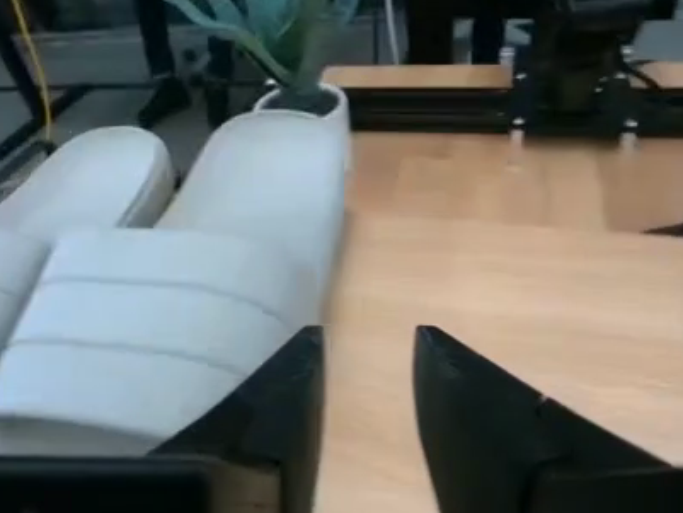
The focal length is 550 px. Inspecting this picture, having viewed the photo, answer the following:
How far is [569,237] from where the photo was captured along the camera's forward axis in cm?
26.6

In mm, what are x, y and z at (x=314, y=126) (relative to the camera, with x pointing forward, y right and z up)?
(298, -15, 70)

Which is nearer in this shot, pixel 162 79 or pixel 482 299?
pixel 482 299

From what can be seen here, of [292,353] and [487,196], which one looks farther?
[487,196]

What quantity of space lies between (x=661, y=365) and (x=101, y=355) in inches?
7.75

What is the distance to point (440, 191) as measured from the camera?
0.545 meters

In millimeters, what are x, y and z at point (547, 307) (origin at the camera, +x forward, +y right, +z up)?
(235, 86, -21)

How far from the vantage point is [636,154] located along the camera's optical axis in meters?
0.551

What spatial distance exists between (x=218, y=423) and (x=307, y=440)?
0.016 metres

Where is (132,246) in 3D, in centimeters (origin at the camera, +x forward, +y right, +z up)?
(19.1, -7.4, 0.4)

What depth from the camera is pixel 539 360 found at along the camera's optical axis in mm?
215

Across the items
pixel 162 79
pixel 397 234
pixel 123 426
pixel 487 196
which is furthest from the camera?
pixel 162 79

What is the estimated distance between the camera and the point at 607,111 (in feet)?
1.850

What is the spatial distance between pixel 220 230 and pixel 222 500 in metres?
0.220

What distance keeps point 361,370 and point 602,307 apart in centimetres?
10.3

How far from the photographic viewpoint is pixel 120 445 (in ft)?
0.528

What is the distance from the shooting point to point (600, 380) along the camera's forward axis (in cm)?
20.5

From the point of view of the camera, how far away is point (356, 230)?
28.3 centimetres

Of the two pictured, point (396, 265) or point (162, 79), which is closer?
point (396, 265)

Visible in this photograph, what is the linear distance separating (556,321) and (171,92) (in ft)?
8.878

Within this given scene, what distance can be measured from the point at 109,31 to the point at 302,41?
371.4 cm

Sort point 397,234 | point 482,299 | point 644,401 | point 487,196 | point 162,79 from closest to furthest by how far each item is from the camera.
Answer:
1. point 644,401
2. point 482,299
3. point 397,234
4. point 487,196
5. point 162,79

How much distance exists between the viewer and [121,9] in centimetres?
340.0
